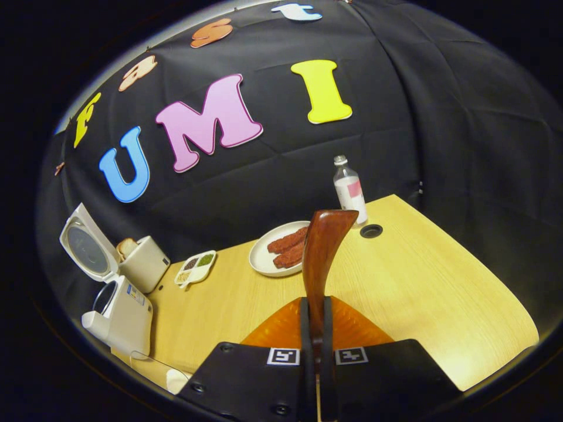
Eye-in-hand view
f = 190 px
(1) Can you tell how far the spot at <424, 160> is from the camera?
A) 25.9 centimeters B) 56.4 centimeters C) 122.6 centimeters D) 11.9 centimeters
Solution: B
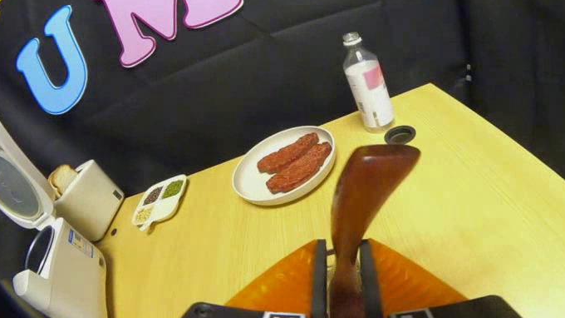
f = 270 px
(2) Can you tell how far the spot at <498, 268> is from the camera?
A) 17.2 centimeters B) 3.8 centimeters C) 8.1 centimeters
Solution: A
